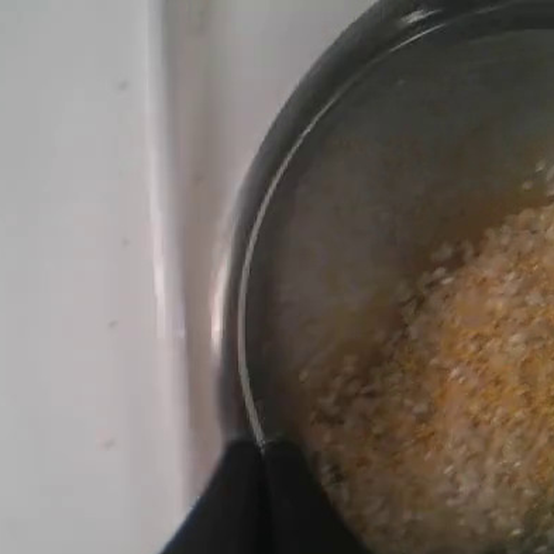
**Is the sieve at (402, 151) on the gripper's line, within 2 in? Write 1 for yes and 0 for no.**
0

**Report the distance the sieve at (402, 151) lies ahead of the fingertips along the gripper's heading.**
127 mm

